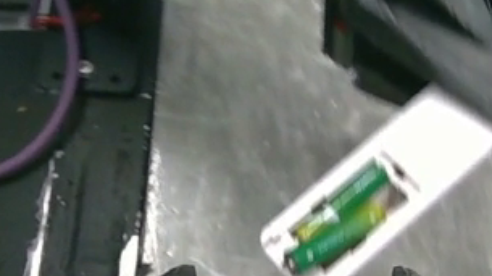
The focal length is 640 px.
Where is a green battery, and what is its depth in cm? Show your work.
Position in the image: (371, 178)
Opposite edges: (300, 241), (384, 168)
Size in the image = √((384 - 300)² + (241 - 168)²) = 111 px
Physical size ≈ 4.4 cm
Distance from the camera = focal length · physical size / size in the image = 640 · 4.4 / 111 = 25.4 cm
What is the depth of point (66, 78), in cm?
43.9
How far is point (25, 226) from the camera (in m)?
0.416
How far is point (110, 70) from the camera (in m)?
0.454
